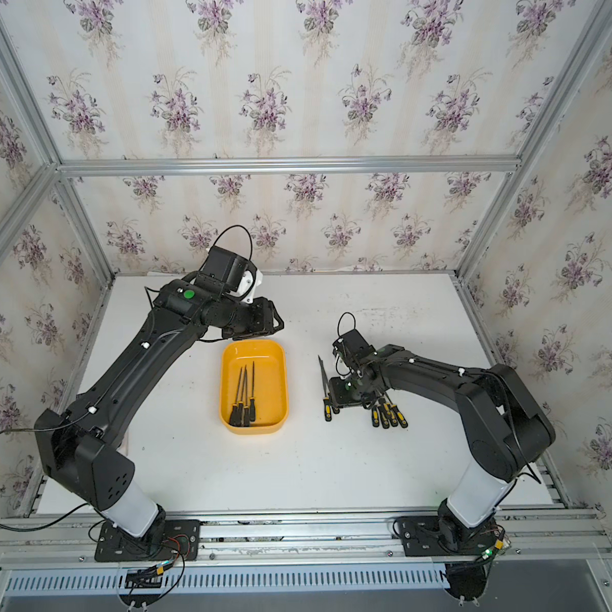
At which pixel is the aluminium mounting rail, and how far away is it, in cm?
(346, 538), 76.4 cm
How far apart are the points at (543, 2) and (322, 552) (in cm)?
117.9
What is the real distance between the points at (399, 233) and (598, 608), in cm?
95.3
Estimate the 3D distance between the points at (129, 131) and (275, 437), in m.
0.826
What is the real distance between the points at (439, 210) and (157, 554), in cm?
112.2
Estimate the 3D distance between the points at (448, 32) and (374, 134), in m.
0.239
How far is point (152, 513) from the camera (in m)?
0.639
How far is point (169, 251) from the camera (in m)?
1.200
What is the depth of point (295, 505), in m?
0.796
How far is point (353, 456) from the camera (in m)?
0.861
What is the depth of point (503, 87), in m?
0.852
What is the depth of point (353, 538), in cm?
76.4
